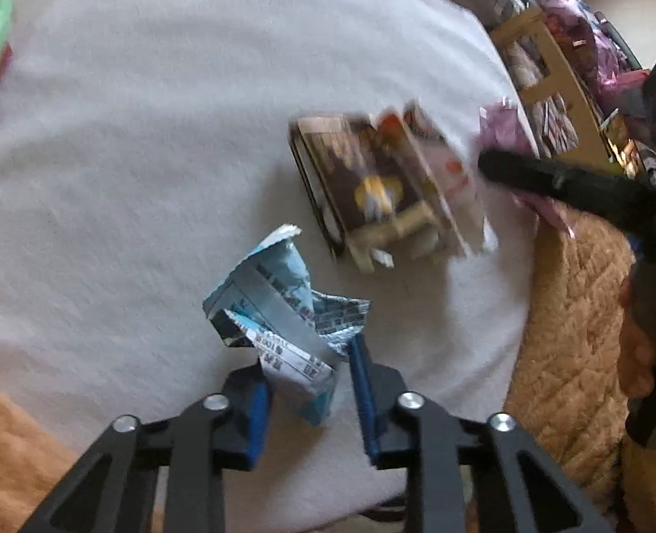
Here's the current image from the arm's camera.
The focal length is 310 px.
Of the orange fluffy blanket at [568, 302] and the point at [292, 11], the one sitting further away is the orange fluffy blanket at [568, 302].
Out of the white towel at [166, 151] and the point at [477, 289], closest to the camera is the white towel at [166, 151].
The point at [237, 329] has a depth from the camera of 9.9 cm.
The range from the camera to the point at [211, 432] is 6.6 cm.
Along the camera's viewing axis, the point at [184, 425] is 6.5 cm out.
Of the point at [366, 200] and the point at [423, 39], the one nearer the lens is the point at [366, 200].
